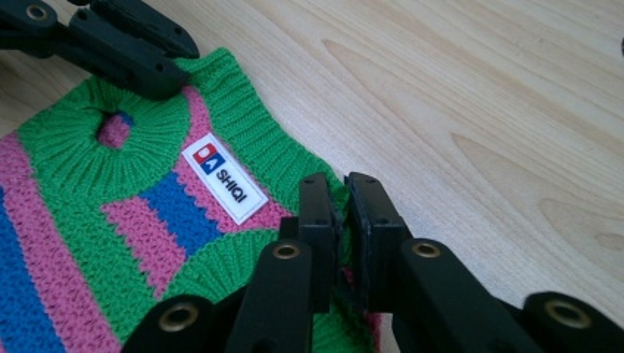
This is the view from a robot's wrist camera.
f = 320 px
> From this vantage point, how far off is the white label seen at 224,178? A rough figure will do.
11cm
